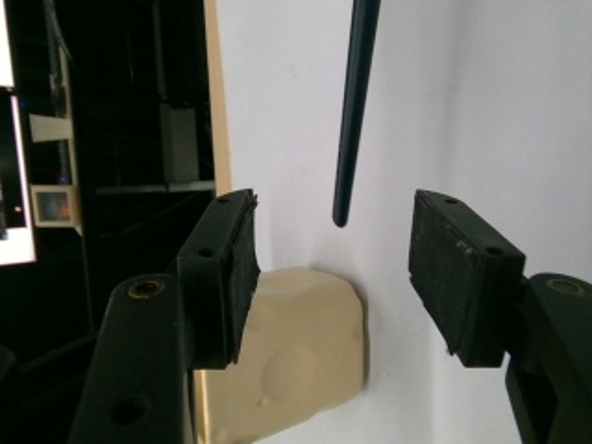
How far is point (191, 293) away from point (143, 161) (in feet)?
5.81

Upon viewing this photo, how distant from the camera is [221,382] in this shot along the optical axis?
201 mm

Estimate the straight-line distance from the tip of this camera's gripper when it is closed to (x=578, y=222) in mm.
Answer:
97

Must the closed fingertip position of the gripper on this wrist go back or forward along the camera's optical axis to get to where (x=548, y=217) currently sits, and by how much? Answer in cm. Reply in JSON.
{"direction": "forward", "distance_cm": 4.1}

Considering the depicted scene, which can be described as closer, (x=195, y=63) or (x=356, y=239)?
(x=356, y=239)

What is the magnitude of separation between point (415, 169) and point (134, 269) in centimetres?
167.9

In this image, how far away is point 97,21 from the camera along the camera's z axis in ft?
3.14

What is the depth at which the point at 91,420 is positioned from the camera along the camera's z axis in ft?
0.16

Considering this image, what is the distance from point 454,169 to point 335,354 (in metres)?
0.13

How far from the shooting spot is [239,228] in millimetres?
93

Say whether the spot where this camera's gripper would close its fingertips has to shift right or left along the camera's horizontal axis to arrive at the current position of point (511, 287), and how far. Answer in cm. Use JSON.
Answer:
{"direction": "right", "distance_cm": 2.8}

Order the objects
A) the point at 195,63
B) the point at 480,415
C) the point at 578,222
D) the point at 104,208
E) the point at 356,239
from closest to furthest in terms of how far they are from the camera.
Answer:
the point at 578,222 → the point at 480,415 → the point at 356,239 → the point at 195,63 → the point at 104,208

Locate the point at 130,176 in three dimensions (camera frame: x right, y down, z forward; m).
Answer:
(-0.654, -0.180, 1.602)

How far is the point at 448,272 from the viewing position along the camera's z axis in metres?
0.09

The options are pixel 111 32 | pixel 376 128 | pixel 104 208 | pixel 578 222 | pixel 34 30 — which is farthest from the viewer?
pixel 104 208

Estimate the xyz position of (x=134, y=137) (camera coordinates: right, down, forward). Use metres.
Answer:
(-0.708, -0.369, 1.771)

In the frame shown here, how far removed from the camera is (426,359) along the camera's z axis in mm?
216

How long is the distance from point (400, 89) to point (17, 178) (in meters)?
1.49

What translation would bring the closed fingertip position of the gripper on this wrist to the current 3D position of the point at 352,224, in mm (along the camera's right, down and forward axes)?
(23, -5, 146)

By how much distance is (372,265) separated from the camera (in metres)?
0.25

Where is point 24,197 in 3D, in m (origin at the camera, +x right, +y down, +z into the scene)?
(-0.904, -0.083, 1.354)

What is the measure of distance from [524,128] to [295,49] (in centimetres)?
18.9

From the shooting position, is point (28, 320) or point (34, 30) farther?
point (28, 320)

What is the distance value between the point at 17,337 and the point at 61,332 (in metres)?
0.13

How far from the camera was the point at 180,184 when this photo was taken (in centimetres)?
165.7

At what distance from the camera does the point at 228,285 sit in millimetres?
80
